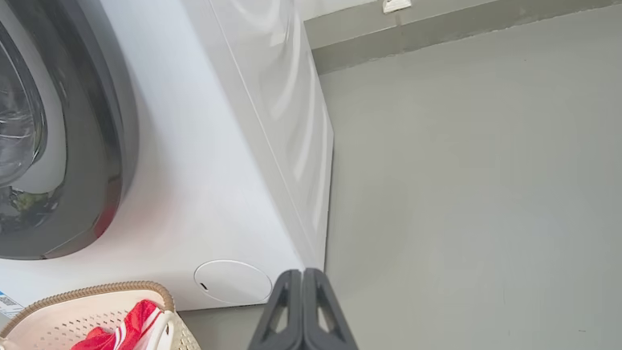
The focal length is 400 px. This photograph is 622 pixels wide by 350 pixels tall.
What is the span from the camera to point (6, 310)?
596 millimetres

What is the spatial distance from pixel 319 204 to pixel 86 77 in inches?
13.40

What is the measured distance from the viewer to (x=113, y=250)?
0.46 m

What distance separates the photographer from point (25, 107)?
0.35 m

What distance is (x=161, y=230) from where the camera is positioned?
1.416 feet

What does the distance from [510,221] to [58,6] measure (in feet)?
1.74

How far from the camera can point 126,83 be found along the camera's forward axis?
307 mm

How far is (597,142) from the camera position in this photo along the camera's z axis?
23.10 inches

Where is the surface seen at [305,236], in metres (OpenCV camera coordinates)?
(-0.005, 0.074, 0.463)

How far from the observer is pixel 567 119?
2.114 ft

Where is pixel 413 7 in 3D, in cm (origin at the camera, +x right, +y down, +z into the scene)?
(23.8, -38.4, 95.8)

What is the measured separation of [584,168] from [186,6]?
1.802 ft

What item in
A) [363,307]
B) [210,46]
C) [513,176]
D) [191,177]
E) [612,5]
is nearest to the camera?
[210,46]

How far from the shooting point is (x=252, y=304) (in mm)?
527

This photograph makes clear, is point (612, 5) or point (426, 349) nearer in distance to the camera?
point (426, 349)

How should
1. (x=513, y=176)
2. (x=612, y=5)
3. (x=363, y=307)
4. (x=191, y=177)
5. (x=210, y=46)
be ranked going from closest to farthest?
(x=210, y=46)
(x=191, y=177)
(x=363, y=307)
(x=513, y=176)
(x=612, y=5)

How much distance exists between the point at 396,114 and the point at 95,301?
0.61 m

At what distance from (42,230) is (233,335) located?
26.3cm

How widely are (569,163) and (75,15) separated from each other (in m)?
0.61

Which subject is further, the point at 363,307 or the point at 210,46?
the point at 363,307

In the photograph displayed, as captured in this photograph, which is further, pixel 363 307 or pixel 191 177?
pixel 363 307

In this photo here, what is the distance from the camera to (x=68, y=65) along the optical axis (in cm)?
27.5

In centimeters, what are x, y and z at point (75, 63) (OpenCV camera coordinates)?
(-16.4, -7.8, 27.3)
